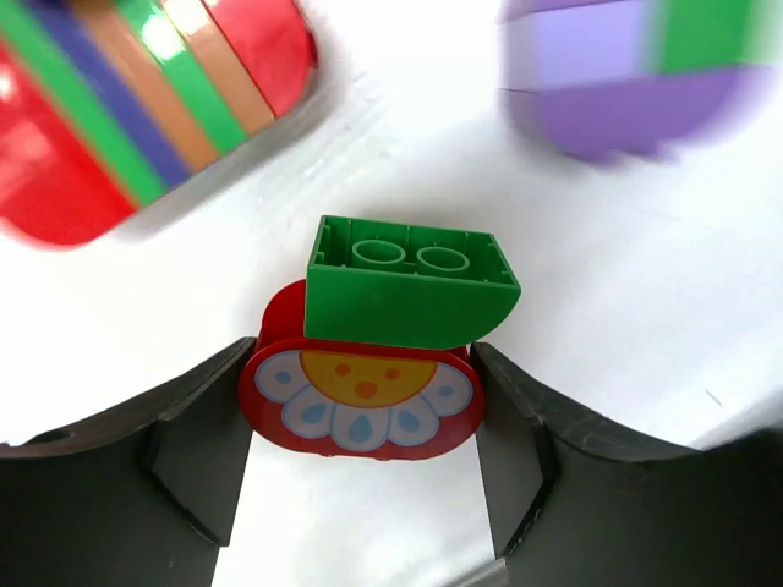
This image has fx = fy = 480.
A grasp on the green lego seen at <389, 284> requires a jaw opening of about 4.6 cm.
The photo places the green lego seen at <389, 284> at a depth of 10.2 cm.
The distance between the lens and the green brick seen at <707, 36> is 12.9 cm.
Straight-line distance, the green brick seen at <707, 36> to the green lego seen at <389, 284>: 11.3 cm.
